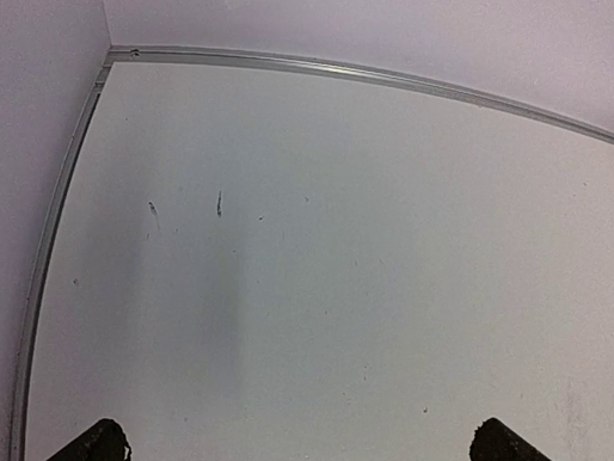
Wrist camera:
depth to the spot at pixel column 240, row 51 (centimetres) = 49
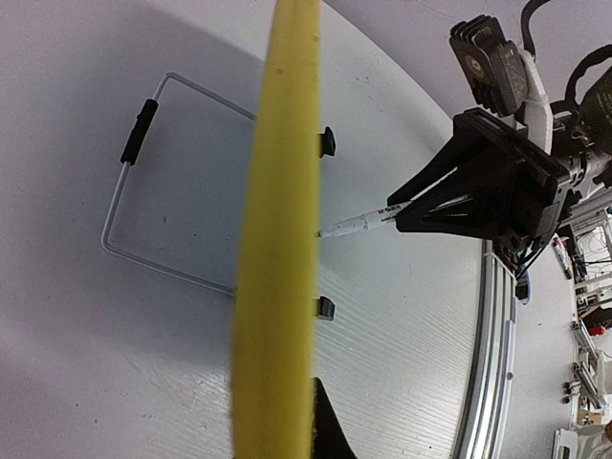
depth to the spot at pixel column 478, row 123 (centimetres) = 20
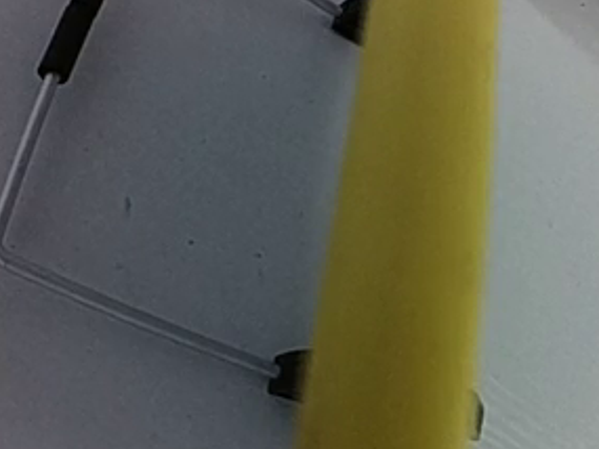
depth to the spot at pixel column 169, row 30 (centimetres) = 26
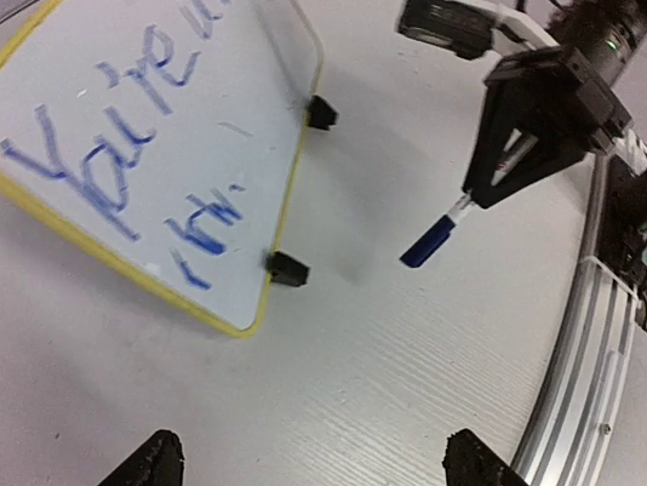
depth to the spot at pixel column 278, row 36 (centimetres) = 30
